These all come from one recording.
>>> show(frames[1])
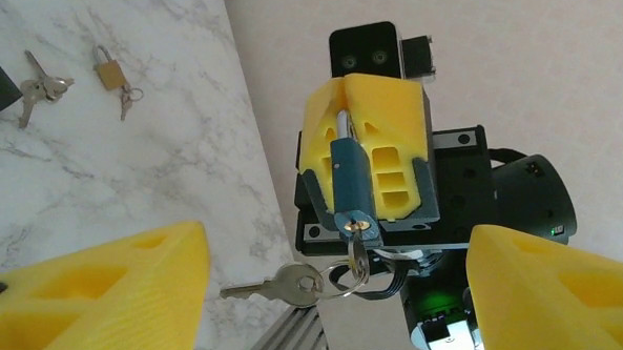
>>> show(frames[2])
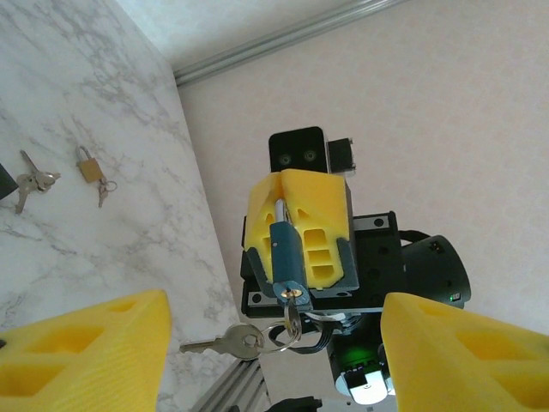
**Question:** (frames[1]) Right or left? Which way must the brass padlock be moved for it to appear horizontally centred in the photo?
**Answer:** right

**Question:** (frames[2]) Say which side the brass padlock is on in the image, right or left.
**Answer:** left

